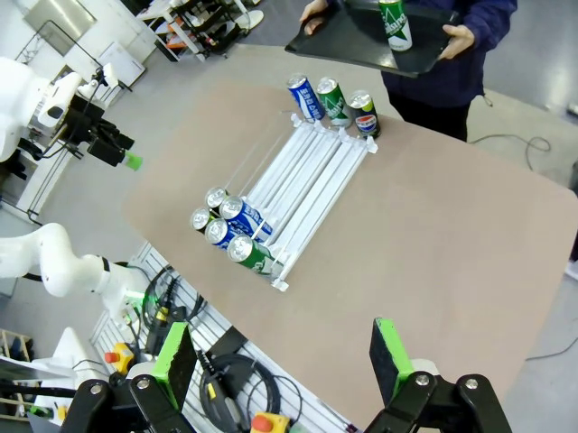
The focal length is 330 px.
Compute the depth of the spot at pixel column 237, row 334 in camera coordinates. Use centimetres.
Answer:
82.8 cm.
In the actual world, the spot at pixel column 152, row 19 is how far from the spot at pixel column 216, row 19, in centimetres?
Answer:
125.8 cm.
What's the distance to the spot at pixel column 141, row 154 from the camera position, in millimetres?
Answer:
2796 mm.
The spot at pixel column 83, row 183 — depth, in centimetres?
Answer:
320.6 cm.
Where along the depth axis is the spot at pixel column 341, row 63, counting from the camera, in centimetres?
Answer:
214.1 cm.
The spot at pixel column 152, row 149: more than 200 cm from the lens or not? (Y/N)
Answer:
Y.
